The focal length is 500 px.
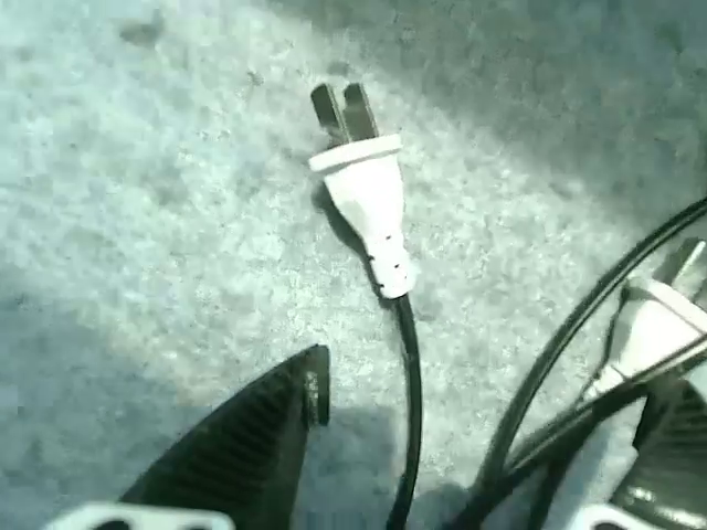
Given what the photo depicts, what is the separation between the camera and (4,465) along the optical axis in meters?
0.139

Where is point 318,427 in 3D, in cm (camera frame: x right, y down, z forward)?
(-1.3, 4.6, 14.0)

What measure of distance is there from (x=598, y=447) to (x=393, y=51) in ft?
0.412

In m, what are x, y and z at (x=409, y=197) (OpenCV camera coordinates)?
(0.012, -0.019, 0.140)

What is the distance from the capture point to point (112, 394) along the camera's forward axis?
139 mm

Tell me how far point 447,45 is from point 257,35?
53mm

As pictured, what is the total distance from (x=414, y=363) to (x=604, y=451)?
0.059m

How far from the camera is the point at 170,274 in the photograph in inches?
5.47

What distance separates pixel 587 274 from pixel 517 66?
0.202ft

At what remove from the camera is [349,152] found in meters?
0.130

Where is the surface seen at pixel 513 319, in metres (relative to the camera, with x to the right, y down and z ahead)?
(0.041, 0.015, 0.140)

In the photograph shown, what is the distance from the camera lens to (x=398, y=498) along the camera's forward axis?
0.460ft

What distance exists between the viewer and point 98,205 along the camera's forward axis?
0.455 feet

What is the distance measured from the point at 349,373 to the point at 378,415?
1.4cm

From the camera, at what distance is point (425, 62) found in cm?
14.0

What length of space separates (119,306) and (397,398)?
81 mm

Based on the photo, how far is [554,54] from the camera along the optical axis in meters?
0.141

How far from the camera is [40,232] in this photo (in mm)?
138
